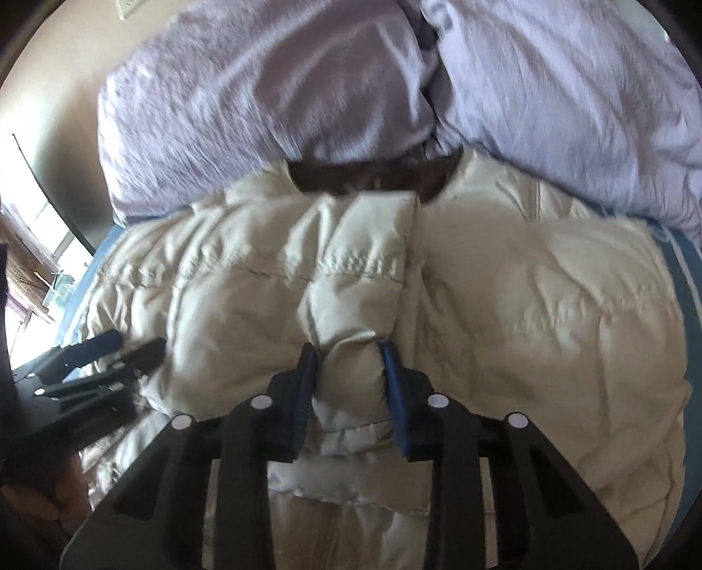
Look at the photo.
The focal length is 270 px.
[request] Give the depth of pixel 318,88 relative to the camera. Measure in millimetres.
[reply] I'd estimate 224 mm.
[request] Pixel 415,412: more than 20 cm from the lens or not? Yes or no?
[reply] No
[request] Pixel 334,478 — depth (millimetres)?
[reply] It's about 101 mm away.
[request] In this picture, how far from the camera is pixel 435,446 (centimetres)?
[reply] Close to 6.4 cm.
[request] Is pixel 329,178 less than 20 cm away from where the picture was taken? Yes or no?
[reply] No
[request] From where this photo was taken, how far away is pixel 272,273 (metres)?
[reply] 0.142 m.
